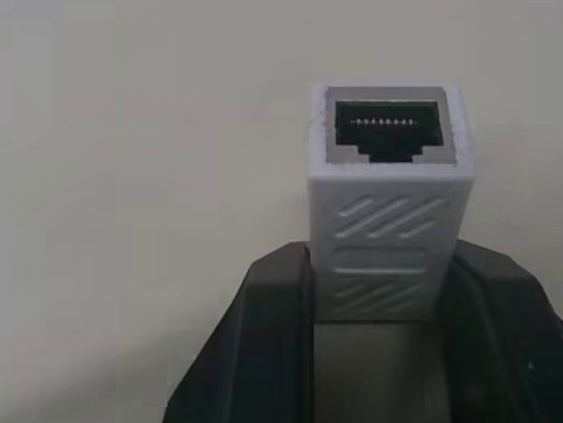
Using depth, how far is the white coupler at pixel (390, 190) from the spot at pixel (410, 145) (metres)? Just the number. 0.006
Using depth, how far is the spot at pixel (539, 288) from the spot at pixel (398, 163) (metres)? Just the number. 0.023
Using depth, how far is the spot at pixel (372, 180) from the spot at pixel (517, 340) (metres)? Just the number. 0.024
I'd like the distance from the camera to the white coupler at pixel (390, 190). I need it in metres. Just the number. 0.076
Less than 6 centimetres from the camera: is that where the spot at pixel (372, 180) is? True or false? false
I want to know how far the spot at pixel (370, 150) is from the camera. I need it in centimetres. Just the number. 7.8
